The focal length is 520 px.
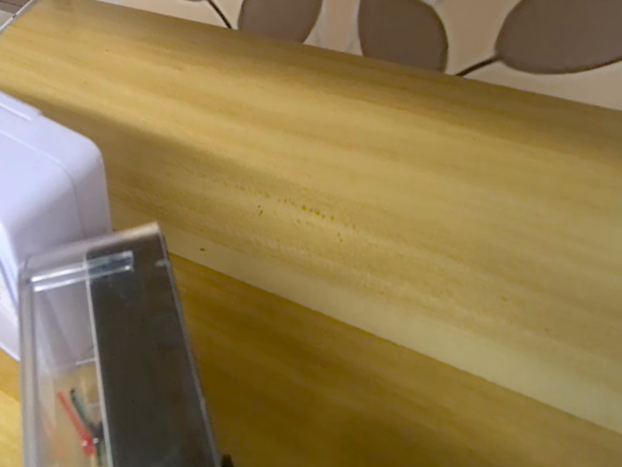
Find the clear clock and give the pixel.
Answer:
[146, 394]

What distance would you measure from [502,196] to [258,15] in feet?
1.15

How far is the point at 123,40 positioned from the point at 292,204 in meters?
0.12

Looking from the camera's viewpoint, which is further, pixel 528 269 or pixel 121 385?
pixel 528 269

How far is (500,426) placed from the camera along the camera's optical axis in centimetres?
15.4

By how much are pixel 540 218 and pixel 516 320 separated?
3.8cm

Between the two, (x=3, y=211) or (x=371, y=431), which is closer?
(x=3, y=211)

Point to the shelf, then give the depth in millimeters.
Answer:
(445, 343), 165 millimeters

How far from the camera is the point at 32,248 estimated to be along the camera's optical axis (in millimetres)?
101

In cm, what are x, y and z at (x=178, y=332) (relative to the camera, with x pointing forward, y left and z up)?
(9.0, 2.3, -1.6)

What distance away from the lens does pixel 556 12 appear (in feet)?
1.40

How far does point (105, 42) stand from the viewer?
235mm

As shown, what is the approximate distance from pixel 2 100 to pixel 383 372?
12.4cm

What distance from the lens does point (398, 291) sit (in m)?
0.17

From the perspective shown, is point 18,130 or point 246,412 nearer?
point 18,130

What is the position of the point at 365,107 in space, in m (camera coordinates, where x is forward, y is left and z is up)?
(0.219, -0.018, 0.046)

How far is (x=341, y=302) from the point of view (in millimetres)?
168

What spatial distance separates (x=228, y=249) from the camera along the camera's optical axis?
17.4 centimetres

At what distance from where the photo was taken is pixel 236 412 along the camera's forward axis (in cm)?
14.4
